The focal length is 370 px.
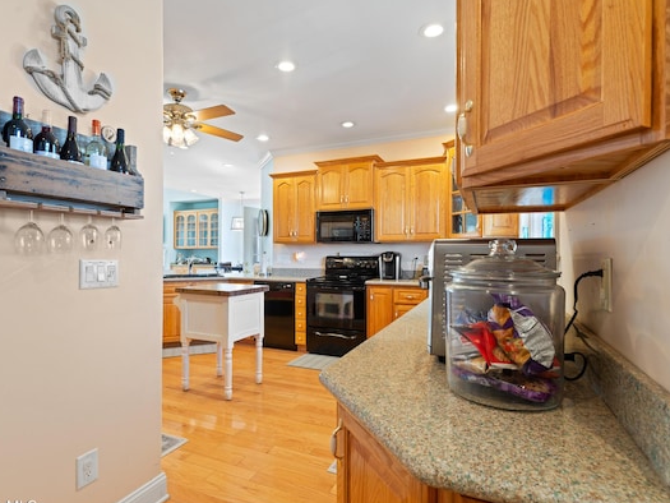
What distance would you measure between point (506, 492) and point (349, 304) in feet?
12.0

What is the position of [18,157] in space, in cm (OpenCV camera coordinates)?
(-97, -29, 113)

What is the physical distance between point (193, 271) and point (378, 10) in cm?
477

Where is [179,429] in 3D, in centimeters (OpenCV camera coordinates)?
(-105, 120, 247)

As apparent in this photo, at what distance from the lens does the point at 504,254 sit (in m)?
0.98

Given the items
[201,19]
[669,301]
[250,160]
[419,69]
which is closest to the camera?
[669,301]

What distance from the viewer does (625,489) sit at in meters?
0.51

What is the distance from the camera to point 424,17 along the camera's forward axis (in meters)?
2.38

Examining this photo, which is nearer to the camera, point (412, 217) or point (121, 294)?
point (121, 294)

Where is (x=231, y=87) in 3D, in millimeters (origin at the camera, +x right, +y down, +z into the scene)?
(-939, -1484, 3384)

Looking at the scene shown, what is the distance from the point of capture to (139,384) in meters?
1.65

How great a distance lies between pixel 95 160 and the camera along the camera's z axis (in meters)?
1.38

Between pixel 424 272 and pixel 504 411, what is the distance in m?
3.79

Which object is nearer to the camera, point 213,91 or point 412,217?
point 213,91

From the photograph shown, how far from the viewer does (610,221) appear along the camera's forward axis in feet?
2.95

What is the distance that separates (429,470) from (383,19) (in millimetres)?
2596

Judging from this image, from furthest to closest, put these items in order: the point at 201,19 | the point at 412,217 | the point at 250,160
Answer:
1. the point at 250,160
2. the point at 412,217
3. the point at 201,19

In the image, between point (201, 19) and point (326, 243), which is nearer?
point (201, 19)

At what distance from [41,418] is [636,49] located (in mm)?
1837

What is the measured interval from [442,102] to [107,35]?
2993 millimetres

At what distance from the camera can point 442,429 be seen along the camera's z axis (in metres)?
0.68

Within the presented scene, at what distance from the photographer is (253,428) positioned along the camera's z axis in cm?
250

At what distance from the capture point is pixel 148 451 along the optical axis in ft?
5.55
